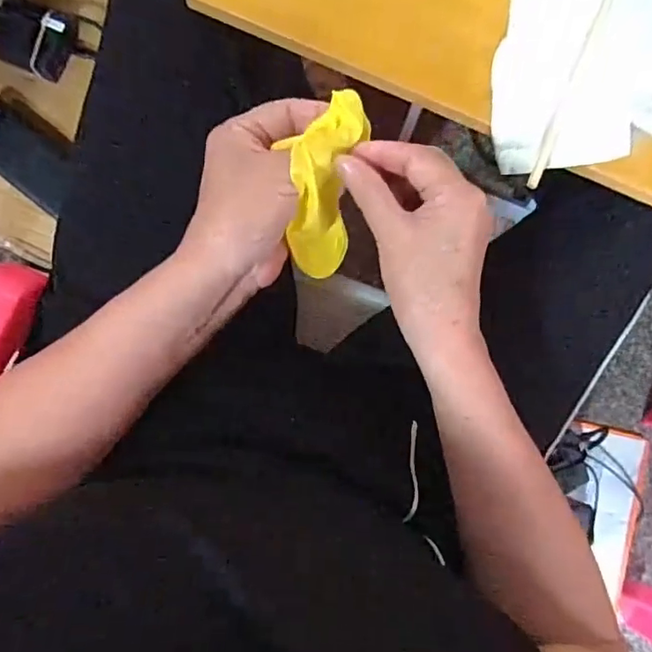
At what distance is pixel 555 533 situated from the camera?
30.9 centimetres

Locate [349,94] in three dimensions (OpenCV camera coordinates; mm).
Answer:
(15, -130, 316)

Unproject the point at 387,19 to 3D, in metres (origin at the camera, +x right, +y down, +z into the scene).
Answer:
(0.049, -0.233, 0.427)

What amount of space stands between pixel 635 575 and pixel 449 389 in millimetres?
804

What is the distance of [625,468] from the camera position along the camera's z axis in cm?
68.2

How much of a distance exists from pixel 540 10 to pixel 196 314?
0.347 meters

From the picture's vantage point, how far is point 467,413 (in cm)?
30.4

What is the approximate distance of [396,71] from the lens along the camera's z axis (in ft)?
1.401

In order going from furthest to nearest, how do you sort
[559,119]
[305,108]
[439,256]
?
[559,119], [305,108], [439,256]

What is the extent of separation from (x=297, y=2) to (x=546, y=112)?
20.4 cm

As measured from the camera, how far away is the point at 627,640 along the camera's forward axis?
2.784ft

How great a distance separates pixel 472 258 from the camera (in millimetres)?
299

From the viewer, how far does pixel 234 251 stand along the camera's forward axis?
30.9cm

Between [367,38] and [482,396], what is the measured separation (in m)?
0.293

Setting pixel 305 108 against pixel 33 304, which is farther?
pixel 33 304

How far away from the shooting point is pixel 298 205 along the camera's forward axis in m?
0.331

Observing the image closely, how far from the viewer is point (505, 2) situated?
41.4 cm

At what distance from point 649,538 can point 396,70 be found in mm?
866

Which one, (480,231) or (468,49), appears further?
(468,49)

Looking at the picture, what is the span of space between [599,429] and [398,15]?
0.547 m

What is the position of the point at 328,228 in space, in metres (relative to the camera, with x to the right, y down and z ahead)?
(0.003, -0.062, 0.358)

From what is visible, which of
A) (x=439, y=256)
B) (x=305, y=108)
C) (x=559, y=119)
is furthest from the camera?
(x=559, y=119)
